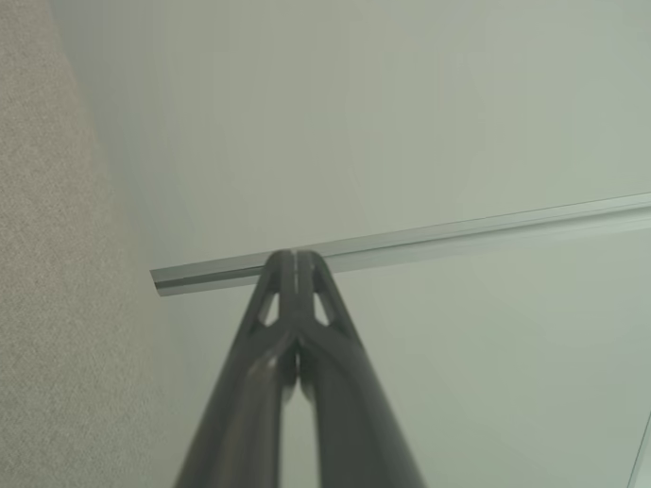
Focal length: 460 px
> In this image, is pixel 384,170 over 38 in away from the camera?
no
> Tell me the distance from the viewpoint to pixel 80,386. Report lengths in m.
Roughly 0.282 m.
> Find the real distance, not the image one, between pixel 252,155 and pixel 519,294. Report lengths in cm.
roughly 55.1 cm
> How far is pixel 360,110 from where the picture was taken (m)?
Roughly 0.686 m.
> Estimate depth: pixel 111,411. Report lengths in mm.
Roughly 317 mm.
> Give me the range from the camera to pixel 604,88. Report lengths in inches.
Somewhere near 26.4 in.
